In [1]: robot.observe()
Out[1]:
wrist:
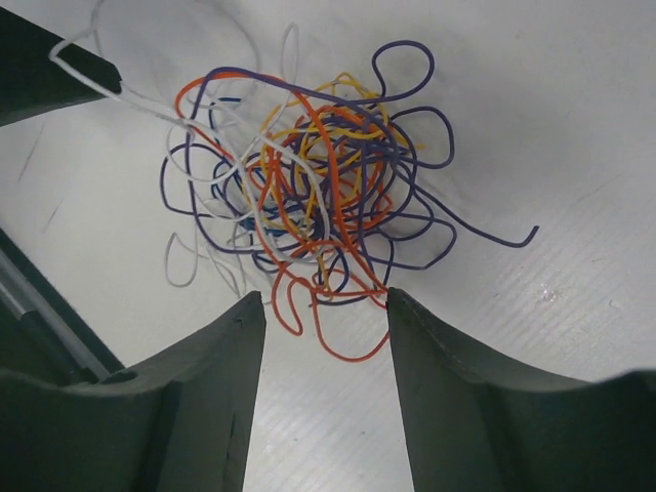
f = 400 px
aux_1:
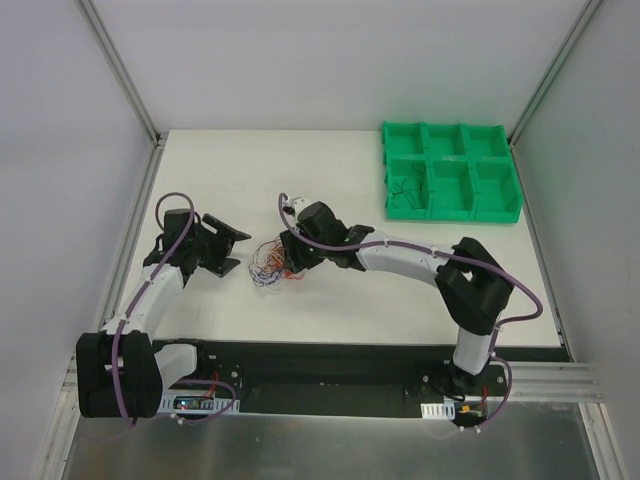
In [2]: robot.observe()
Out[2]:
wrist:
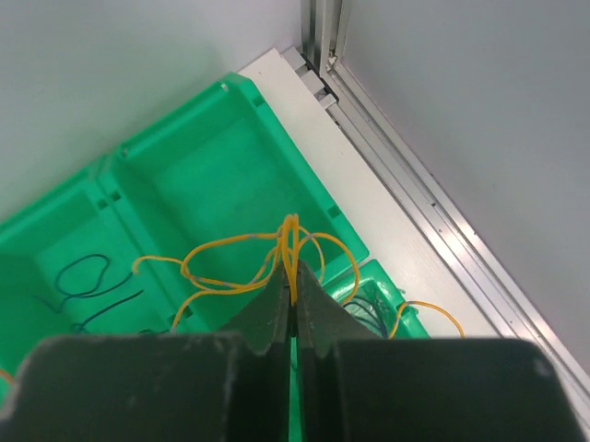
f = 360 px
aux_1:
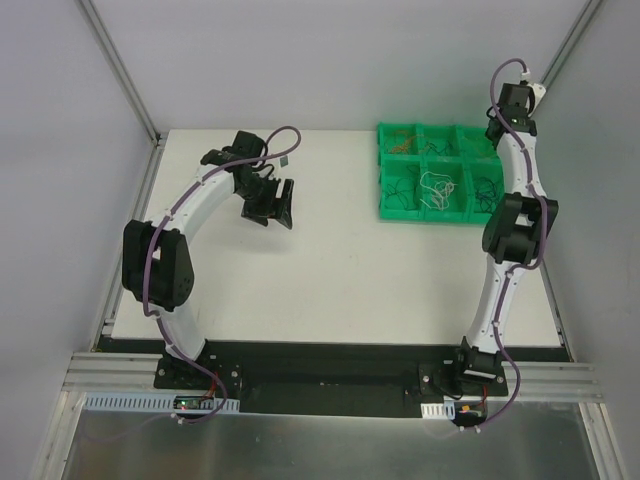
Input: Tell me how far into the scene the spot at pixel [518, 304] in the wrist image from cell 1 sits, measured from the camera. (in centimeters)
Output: 19.4 cm
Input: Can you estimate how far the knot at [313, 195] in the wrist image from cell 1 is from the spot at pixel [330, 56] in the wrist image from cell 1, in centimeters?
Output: 7.4 cm
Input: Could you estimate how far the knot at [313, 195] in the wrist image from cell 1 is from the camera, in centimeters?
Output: 20.2 cm
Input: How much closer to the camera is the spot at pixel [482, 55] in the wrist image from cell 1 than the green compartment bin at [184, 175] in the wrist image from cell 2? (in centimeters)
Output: 12.0 cm
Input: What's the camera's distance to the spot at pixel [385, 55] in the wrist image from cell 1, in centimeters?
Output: 19.9 cm
